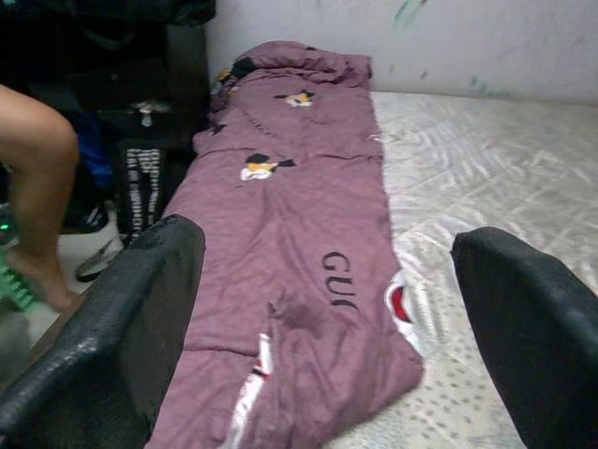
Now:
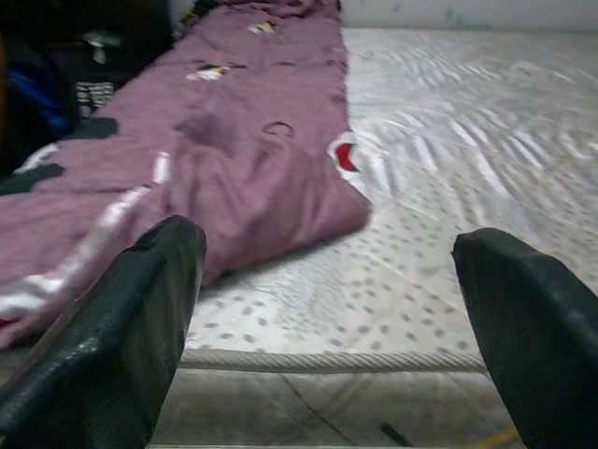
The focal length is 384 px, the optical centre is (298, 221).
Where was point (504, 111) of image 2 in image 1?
[530, 227]
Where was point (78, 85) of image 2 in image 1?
[129, 152]
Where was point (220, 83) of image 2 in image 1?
[273, 187]
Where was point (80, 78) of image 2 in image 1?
[131, 144]
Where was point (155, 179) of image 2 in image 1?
[263, 367]
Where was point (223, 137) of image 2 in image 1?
[312, 321]
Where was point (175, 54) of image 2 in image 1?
[224, 138]
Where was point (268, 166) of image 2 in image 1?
[348, 347]
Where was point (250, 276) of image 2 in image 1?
[332, 441]
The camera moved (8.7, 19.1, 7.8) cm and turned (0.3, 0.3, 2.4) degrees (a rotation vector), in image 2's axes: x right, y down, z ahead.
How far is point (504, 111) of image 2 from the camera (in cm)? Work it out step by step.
Match in image 1: (530, 227)
Lens distortion: small
Without the rotation = (530, 227) rotated by (-0.3, -0.3, -2.4) degrees = (527, 219)
Disparity in y = 219 - 111 = 108 px
Pixels from centre = 219 - 221 = -2 px
Depth = (focal length * move down - pixels from centre * move ahead) / disparity = (384 * 19.1 - (-2) * 7.8) / 108 = (7334.4 - (-15.6)) / 108 = 7350 / 108 = 68.1 cm
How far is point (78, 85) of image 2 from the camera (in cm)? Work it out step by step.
Match in image 1: (129, 152)
Lens distortion: small
Without the rotation = (129, 152) rotated by (-0.3, -0.3, -2.4) degrees = (124, 161)
Disparity in y = 161 - 85 = 76 px
Pixels from centre = 161 - 221 = -60 px
Depth = (focal length * move down - pixels from centre * move ahead) / disparity = (384 * 19.1 - (-60) * 7.8) / 76 = (7334.4 - (-468)) / 76 = 7802.4 / 76 = 102.7 cm
